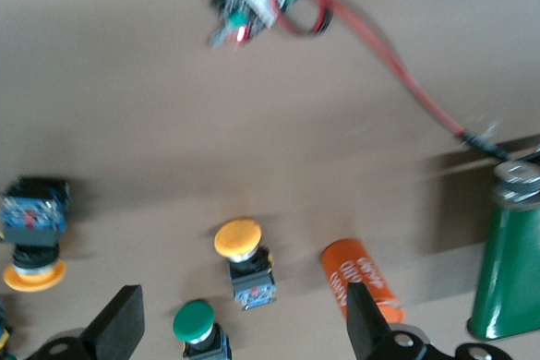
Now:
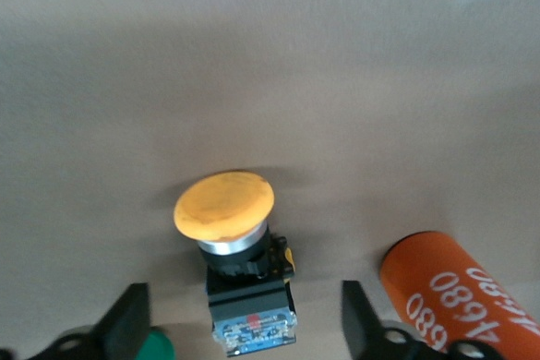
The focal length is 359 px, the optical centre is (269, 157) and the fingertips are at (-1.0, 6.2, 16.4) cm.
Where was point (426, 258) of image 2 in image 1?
[341, 254]
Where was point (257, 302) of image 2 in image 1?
[256, 282]
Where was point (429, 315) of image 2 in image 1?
[339, 282]
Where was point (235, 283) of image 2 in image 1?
[244, 273]
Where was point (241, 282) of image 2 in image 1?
[247, 273]
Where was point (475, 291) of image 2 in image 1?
[359, 269]
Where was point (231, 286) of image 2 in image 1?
[242, 275]
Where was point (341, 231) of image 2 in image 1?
[297, 242]
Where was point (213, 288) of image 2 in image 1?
[233, 276]
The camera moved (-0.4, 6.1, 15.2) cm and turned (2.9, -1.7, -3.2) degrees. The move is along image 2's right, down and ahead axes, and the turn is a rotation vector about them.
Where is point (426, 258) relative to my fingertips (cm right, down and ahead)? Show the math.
In image 1: (341, 254)
Lens distortion: small
With the camera's turn undone = (341, 254) rotated by (-2.9, 1.7, 3.2) degrees = (347, 279)
Disparity in x = 347 - 426 = -79 px
Pixels from centre = 347 - 269 = 78 px
Depth = (focal length × move right - pixels from centre × move ahead) / disparity = (359 × (-0.4) - 78 × 15.2) / (-79) = (-143.6 - 1185.6) / (-79) = -1329.2 / (-79) = 16.8 cm
Right of the camera = (x - centre x) × depth / focal length = (426 - 269) × 16.8 / 359 = 7.3 cm
Down from the camera = (y - centre y) × depth / focal length = (258 - 157) × 16.8 / 359 = 4.7 cm
From the fingertips = (right, down, depth) - fingertips = (7.3, 4.7, 16.8) - (-1.0, 6.2, 16.4) = (8.3, -1.5, 0.4) cm
Is that point where the fingertips would close? no
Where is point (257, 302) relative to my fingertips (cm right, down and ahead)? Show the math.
In image 1: (256, 282)
Lens distortion: small
With the camera's turn undone = (256, 282) rotated by (-2.9, 1.7, 3.2) degrees = (259, 302)
Disparity in x = 259 - 257 = 2 px, too small to triangulate
Depth ≈ 14.7 cm
Right of the camera = (x - centre x) × depth / focal length = (257 - 269) × 14.7 / 359 = -0.5 cm
Down from the camera = (y - centre y) × depth / focal length = (302 - 157) × 14.7 / 359 = 5.9 cm
From the fingertips = (right, down, depth) - fingertips = (-0.5, 5.9, 14.7) - (-1.0, 6.2, 16.4) = (0.5, -0.3, -1.7) cm
Is that point where the fingertips would close? yes
